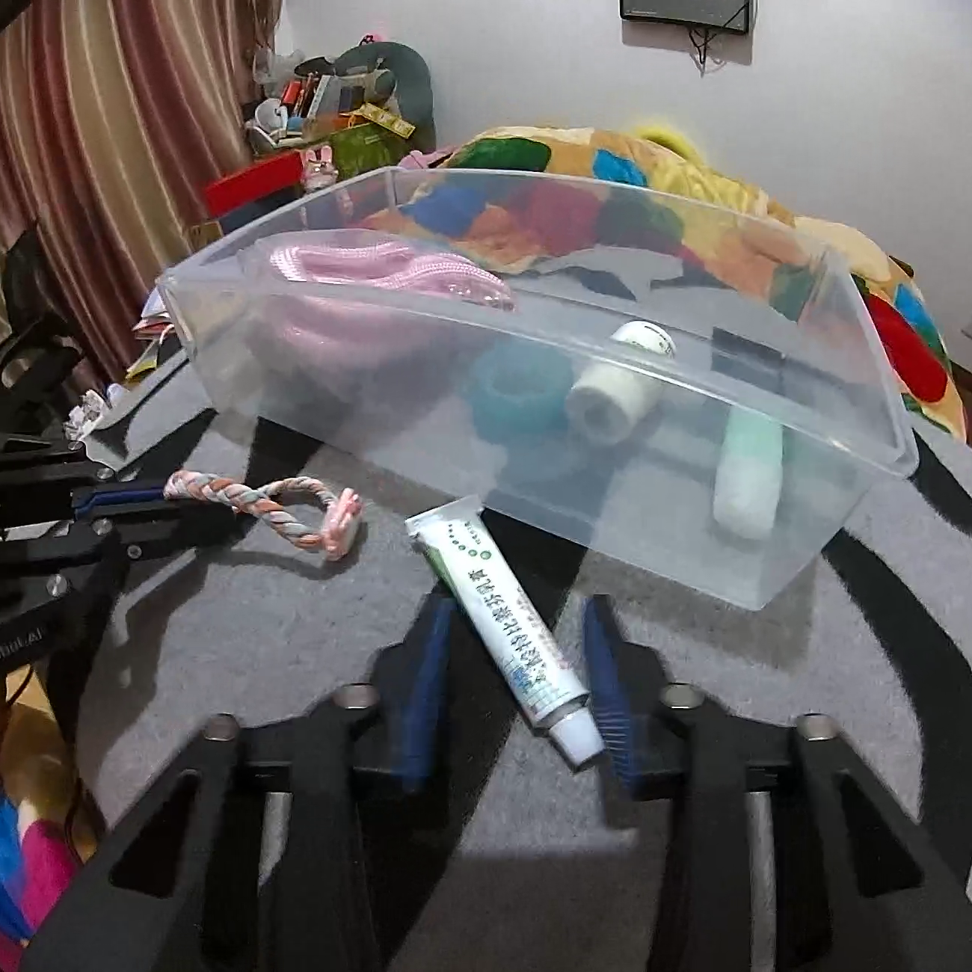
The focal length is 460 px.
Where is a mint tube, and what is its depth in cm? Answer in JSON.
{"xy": [747, 479], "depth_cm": 9.2}
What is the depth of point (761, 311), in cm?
19.5
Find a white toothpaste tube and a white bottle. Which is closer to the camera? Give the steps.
White toothpaste tube: pixel (500, 606), depth ≈ 11.8 cm
White bottle: pixel (620, 386), depth ≈ 9.0 cm
Depths: 9.0 < 11.8
Closer: white bottle
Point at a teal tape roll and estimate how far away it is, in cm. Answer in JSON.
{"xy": [519, 389], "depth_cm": 10.4}
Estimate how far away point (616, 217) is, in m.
0.194
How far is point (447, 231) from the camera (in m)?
0.240
